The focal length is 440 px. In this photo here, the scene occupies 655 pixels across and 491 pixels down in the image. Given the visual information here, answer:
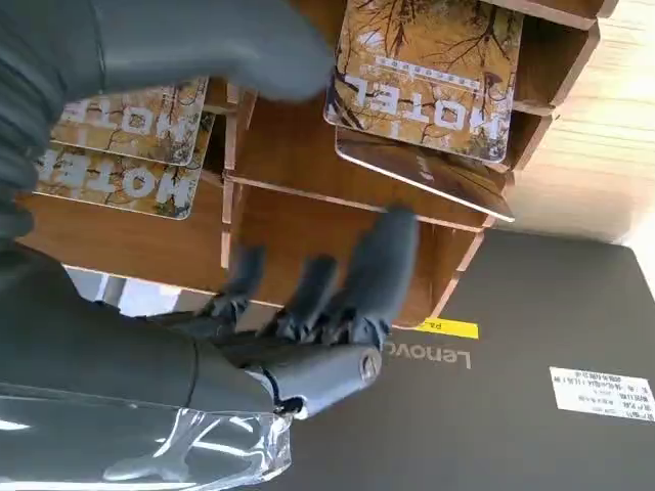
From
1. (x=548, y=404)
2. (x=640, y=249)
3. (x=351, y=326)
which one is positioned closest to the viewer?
(x=351, y=326)

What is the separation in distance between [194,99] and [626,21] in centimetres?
20.3

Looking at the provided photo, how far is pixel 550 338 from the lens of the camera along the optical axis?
1.053 ft

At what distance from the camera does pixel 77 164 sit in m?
0.146

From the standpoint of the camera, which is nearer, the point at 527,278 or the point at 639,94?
the point at 639,94

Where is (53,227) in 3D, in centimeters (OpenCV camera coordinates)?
(-12.6, -0.8, 20.5)

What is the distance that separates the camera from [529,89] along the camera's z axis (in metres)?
0.141

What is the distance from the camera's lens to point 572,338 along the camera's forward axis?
1.056 feet

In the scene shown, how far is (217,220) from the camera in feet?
0.699

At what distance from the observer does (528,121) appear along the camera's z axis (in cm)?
14.8

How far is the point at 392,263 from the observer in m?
0.140

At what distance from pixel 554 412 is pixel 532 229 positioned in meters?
0.173

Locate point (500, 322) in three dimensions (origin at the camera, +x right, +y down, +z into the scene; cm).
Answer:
(13.0, 5.8, 32.8)

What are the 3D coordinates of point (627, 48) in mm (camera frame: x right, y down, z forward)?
(152, -100, 220)

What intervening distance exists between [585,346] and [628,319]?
5.1 cm

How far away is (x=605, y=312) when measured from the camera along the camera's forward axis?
0.340 m

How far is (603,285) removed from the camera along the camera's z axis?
1.178 ft

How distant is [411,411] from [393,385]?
0.067ft

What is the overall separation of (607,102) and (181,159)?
9.62 inches

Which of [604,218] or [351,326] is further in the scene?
[604,218]

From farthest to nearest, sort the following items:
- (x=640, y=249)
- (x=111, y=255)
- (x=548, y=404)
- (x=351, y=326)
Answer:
(x=640, y=249), (x=548, y=404), (x=111, y=255), (x=351, y=326)

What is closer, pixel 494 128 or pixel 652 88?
pixel 494 128

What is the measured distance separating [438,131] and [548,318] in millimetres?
258
